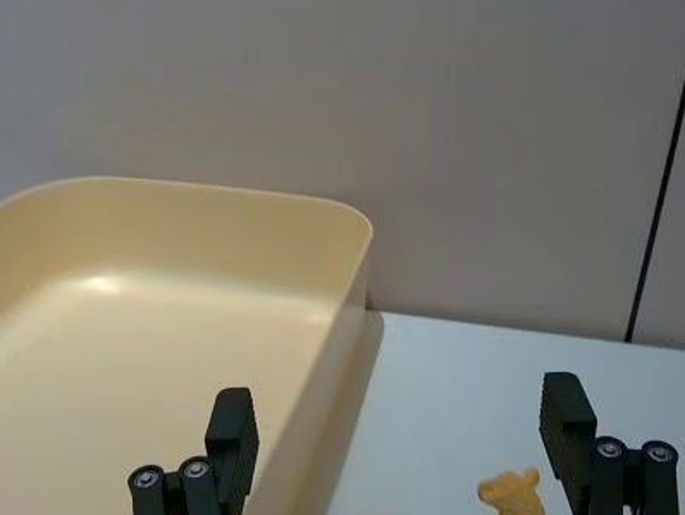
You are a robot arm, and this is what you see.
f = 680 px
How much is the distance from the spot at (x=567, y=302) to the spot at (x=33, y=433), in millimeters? 342 mm
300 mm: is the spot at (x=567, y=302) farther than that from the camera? Yes
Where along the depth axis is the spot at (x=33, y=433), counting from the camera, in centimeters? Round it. 39 cm or so.
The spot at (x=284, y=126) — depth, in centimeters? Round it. 44 cm or so.
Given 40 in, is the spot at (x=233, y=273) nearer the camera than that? Yes
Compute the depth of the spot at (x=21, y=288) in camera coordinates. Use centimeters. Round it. About 47 cm.
